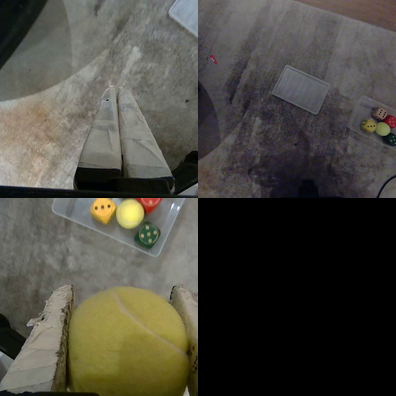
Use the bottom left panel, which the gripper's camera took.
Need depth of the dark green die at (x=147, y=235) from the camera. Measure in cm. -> 48.5 centimetres
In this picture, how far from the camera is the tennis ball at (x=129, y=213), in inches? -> 18.7 inches
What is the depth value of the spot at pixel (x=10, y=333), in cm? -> 40.1 centimetres
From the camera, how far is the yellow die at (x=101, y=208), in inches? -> 19.1 inches
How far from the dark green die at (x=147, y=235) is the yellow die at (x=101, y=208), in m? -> 0.121 metres
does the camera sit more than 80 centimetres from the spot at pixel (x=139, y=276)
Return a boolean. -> false
